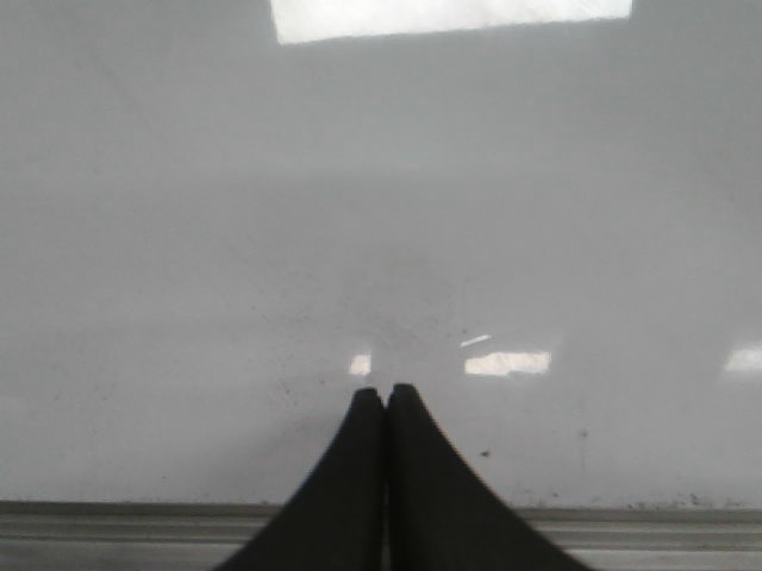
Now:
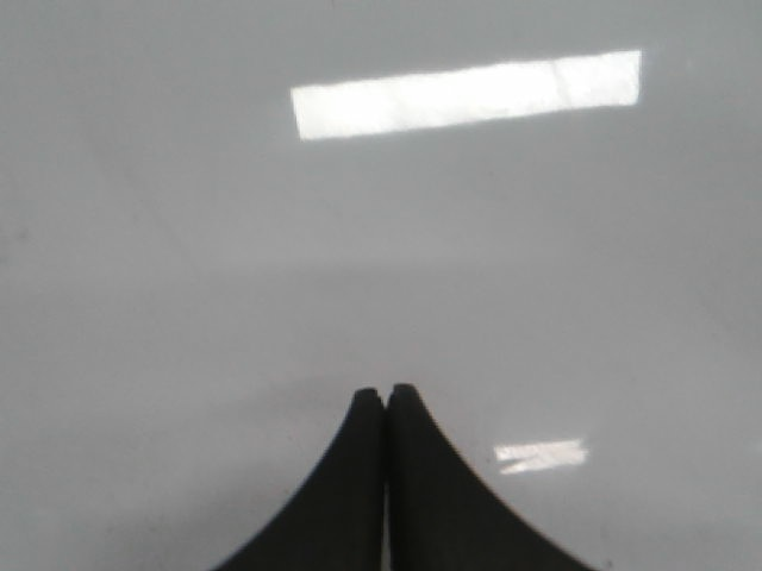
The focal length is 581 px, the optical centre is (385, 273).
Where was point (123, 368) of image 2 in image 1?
[66, 234]
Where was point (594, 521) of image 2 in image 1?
[573, 398]
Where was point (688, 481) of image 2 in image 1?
[675, 358]
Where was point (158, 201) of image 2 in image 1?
[97, 42]
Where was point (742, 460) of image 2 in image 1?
[733, 338]
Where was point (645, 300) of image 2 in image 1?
[646, 166]
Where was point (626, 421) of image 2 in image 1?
[615, 296]
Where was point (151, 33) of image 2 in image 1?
out of view
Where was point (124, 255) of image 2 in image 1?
[60, 105]
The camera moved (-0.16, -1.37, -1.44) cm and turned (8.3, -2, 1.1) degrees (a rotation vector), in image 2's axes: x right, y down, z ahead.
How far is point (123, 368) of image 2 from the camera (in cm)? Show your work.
Match in image 1: (66, 234)
Lens distortion: small
With the camera's turn undone = (66, 234) rotated by (-8.3, 2, -1.1) degrees = (92, 324)
Disparity in y = 324 − 368 = -44 px
Pixels from centre = 324 − 273 = 51 px
Depth = (focal length × move down − pixels from centre × move ahead) / disparity = (581 × (-1.37) − 51 × (-1.44)) / (-44) = (-795.97 − (-73.44)) / (-44) = -722.53 / (-44) = 16.4 cm
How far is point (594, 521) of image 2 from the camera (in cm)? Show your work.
Match in image 1: (573, 398)
Lens distortion: small
With the camera's turn undone = (573, 398) rotated by (-8.3, 2, -1.1) degrees = (608, 488)
Disparity in y = 488 − 521 = -33 px
Pixels from centre = 488 − 273 = 215 px
Depth = (focal length × move down − pixels from centre × move ahead) / disparity = (581 × (-1.37) − 215 × (-1.44)) / (-33) = (-795.97 − (-309.6)) / (-33) = -486.37 / (-33) = 14.7 cm
